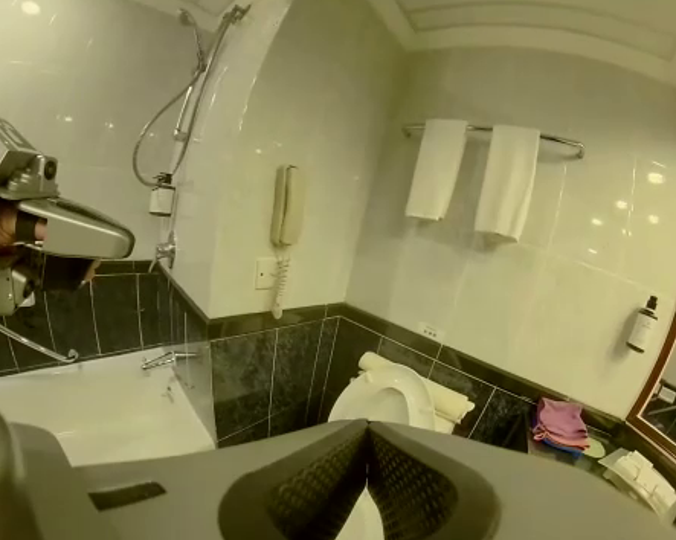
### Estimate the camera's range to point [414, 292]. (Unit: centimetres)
80.5 cm or so.

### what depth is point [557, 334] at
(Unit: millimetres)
Approximately 491 mm.

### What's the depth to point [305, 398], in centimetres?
The depth is 98.8 cm.

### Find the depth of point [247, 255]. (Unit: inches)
I'd say 24.4 in.

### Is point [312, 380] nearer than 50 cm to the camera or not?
nope

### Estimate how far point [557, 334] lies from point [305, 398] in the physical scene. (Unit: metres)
1.053 m or so.

